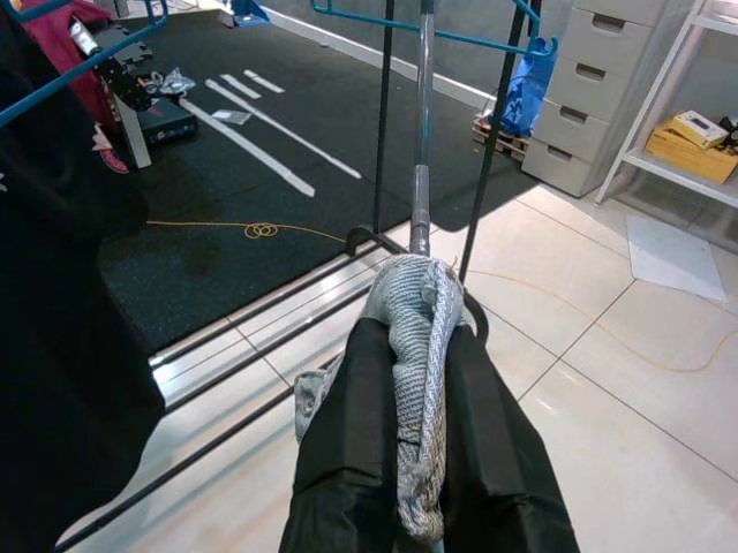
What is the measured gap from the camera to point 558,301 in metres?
1.26

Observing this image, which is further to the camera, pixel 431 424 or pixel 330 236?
pixel 330 236

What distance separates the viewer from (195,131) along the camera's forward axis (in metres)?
1.70

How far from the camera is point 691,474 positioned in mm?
939

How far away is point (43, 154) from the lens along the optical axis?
1.326 ft

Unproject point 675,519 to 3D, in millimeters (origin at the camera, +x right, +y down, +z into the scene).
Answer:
(568, 462, 870)

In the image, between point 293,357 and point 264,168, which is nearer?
point 293,357

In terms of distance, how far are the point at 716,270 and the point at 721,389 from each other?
1.601 ft

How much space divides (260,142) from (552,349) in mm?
1213

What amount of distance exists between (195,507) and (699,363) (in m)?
1.19

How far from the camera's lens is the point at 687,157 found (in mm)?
1430

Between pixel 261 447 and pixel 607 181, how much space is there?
140.2 centimetres

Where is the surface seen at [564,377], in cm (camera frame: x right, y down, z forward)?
(44.6, 24.1, 107.8)

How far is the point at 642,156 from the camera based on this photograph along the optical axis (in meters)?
1.50

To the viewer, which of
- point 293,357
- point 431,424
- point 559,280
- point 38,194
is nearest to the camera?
point 431,424

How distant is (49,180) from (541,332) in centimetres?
106.5

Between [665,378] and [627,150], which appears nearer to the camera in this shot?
[665,378]

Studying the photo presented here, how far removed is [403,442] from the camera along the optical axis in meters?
0.07

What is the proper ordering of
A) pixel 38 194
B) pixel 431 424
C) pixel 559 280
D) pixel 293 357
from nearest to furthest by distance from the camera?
pixel 431 424, pixel 38 194, pixel 293 357, pixel 559 280

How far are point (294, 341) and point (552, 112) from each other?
3.950 ft

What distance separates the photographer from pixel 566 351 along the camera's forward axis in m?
1.13

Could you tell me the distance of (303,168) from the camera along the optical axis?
1586 mm

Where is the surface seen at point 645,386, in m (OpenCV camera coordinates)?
(0.640, 0.266, 1.086)
